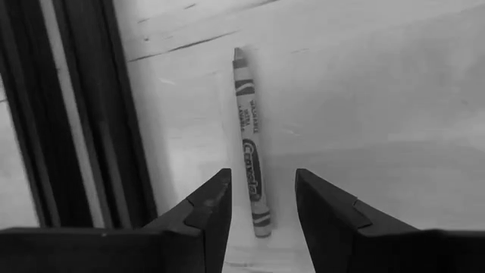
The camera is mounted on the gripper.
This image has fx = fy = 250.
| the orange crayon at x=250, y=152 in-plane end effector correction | 0.3 in to the left, 0.5 in up |
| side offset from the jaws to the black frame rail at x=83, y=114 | 3.6 in to the left |
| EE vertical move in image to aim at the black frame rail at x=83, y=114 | up |
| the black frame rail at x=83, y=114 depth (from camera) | 4.9 in |
